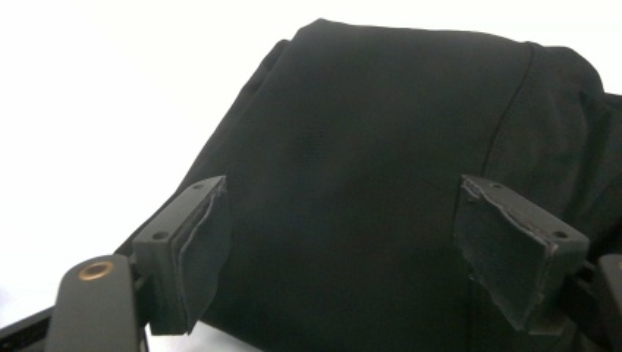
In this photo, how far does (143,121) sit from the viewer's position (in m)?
0.149

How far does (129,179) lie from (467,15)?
0.728 feet

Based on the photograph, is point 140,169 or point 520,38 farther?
point 520,38

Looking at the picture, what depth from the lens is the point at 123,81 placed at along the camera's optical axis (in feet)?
0.520

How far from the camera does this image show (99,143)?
14.2 cm

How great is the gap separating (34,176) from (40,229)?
2.5 cm

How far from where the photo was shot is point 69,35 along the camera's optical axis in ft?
0.555

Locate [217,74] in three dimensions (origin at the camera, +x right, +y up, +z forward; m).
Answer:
(-0.049, 0.054, 0.166)

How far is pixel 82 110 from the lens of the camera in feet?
0.489

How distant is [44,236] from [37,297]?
0.022m

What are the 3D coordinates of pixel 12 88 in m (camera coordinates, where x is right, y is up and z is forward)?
(-0.143, 0.042, 0.151)

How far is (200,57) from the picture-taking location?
17.0cm

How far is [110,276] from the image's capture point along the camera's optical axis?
60 mm

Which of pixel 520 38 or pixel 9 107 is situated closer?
pixel 9 107

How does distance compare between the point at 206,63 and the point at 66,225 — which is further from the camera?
the point at 206,63

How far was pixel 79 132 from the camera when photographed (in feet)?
0.471

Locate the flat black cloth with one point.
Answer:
[367,110]

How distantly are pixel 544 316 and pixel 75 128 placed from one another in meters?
0.182
